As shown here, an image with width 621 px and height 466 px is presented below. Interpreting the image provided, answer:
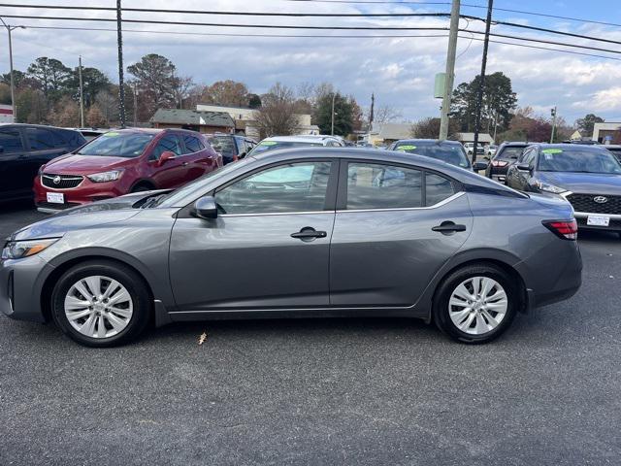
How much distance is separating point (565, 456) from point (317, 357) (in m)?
1.76

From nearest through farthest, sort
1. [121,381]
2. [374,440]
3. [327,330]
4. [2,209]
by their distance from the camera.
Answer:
[374,440]
[121,381]
[327,330]
[2,209]

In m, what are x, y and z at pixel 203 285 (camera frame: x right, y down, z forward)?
(-0.82, 0.40, 3.83)

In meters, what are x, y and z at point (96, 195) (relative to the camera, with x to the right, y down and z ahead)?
(-3.34, -0.58, 7.83)

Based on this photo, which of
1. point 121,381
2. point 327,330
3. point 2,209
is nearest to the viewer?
point 121,381

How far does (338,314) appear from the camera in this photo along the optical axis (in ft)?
13.1

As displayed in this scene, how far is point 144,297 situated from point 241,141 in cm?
1444

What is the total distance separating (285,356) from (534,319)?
250 centimetres

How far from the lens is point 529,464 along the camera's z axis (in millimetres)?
2633

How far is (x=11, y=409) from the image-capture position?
3.05 metres

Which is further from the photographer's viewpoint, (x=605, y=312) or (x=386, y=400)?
(x=605, y=312)

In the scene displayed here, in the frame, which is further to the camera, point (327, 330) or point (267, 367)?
point (327, 330)

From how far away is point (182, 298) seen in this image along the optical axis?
3846mm

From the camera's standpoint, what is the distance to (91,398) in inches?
126

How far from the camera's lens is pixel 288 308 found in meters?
3.93

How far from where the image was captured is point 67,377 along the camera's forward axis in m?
3.47

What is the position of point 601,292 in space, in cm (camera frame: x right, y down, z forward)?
(327, 67, 564)

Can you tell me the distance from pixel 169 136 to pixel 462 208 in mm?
7064

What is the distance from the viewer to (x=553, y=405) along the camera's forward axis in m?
3.23

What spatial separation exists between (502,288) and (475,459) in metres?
1.72

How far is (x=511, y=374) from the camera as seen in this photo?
366 centimetres

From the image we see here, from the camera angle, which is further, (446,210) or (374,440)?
(446,210)

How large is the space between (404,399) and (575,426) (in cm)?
101
